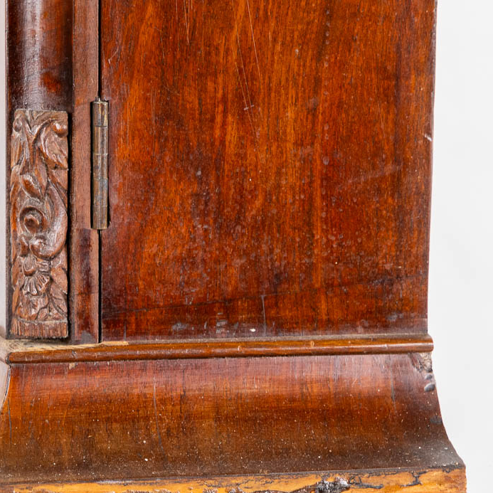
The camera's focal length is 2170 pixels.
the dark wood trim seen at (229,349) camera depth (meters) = 0.96
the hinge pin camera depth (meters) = 0.93
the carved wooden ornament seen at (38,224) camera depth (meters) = 0.93
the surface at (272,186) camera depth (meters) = 0.96
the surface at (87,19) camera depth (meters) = 0.93
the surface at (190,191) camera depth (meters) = 0.95
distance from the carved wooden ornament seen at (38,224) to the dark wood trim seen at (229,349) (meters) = 0.10
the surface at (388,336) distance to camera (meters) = 0.98
